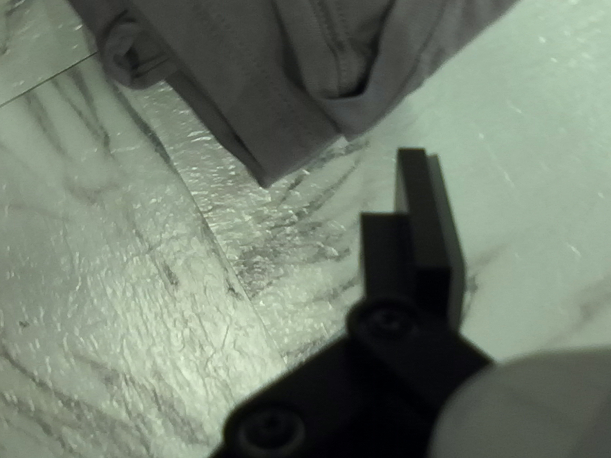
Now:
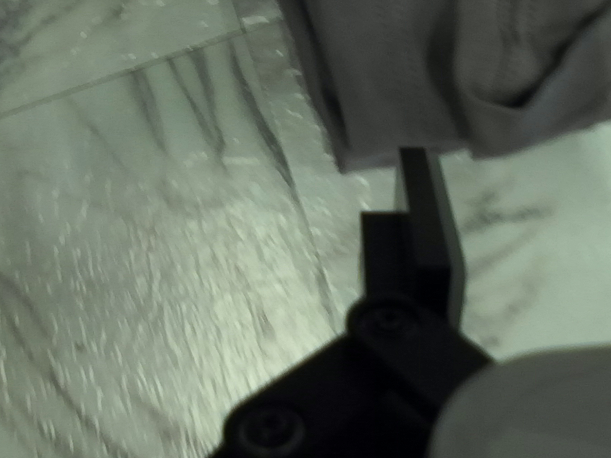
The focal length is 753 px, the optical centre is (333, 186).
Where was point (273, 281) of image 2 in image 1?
[169, 239]
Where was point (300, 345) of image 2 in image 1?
[201, 286]
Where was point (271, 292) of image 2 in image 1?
[170, 248]
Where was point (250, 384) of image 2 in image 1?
[169, 327]
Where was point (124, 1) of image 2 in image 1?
[7, 39]
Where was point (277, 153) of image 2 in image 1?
[153, 137]
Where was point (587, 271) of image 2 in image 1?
hidden
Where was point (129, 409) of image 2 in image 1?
[74, 366]
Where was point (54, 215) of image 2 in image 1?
out of view
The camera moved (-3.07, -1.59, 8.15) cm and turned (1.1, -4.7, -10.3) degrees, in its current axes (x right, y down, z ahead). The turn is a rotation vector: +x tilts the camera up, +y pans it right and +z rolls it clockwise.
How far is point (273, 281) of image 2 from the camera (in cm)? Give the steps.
Match in image 1: (169, 239)
Lens distortion: small
With the camera's turn undone = (169, 239) rotated by (-1.1, 4.7, 10.3) degrees = (224, 228)
Shift in y = 228 − 281 = -53 px
Pixels from centre = 228 − 186 = 42 px
Depth = (focal length × move down − pixels from centre × move ahead) / shift = (753 × (-1.59) − 42 × 8.15) / (-53) = (-1197.27 − 342.3) / (-53) = -1539.57 / (-53) = 29.0 cm
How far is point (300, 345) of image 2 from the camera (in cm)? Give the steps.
Match in image 1: (201, 286)
Lens distortion: small
With the camera's turn undone = (201, 286) rotated by (-1.1, 4.7, 10.3) degrees = (247, 280)
Shift in y = 280 − 345 = -65 px
Pixels from centre = 280 − 186 = 94 px
Depth = (focal length × move down − pixels from centre × move ahead) / shift = (753 × (-1.59) − 94 × 8.15) / (-65) = (-1197.27 − 766.1) / (-65) = -1963.37 / (-65) = 30.2 cm
